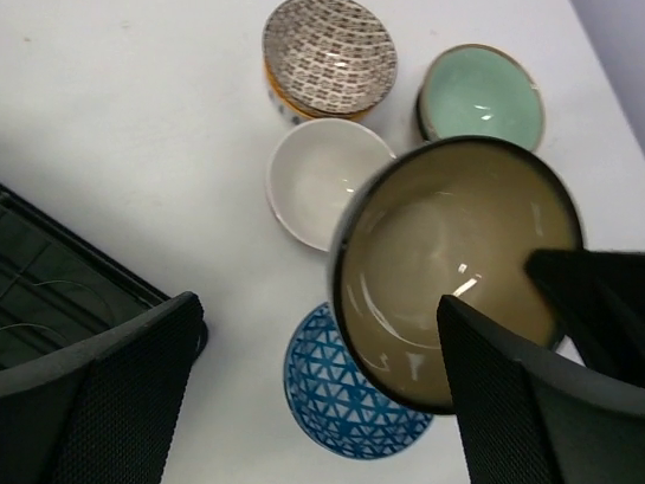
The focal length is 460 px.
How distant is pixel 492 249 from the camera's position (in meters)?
0.242

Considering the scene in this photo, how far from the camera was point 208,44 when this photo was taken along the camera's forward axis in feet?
1.472

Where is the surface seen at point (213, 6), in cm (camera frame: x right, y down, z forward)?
(-10.7, -23.2, 45.9)

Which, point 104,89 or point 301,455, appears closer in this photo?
point 301,455

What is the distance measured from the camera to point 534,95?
41.9 cm

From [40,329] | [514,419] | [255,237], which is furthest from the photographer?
[255,237]

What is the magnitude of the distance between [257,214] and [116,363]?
0.329 metres

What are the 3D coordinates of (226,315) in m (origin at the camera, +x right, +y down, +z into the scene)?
(-0.081, 0.062, 0.392)

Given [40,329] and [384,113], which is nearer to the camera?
[40,329]

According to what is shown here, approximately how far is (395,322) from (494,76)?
0.299 meters

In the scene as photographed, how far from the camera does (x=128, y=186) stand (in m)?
0.400

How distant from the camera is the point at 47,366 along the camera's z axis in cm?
8.6

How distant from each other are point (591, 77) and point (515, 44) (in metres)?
0.107

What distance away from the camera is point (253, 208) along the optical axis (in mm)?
420

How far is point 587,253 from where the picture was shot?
201 millimetres

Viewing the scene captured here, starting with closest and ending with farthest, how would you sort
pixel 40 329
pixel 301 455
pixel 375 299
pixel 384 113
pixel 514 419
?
1. pixel 514 419
2. pixel 375 299
3. pixel 40 329
4. pixel 301 455
5. pixel 384 113

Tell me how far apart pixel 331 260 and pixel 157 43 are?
0.352 m

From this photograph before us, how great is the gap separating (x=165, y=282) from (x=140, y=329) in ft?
0.964

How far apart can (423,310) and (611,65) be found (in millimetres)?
520

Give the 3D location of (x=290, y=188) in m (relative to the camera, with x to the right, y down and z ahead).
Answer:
(-0.028, -0.046, 0.406)

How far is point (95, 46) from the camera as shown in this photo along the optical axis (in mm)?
423

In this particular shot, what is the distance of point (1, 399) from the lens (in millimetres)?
64
